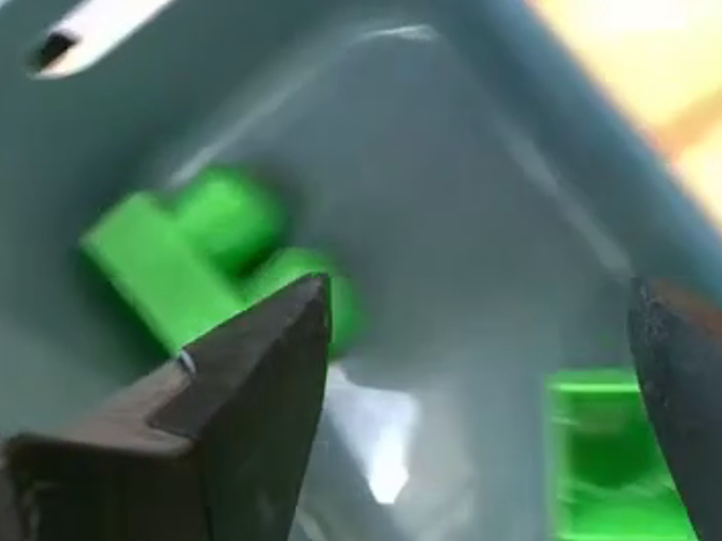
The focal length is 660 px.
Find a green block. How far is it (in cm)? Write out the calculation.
Position in the image: (174, 288)
Opposite edges: (126, 301), (191, 247)
Size in the image = sqrt((191 - 126)^2 + (301 - 247)^2) = 85 px
Real size ≈ 2.1 cm
Depth = focal length * real size / size in the image = 660 * 2.1 / 85 = 16.3 cm
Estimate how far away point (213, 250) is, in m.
0.170
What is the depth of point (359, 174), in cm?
18.5
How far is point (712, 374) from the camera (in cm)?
8.1
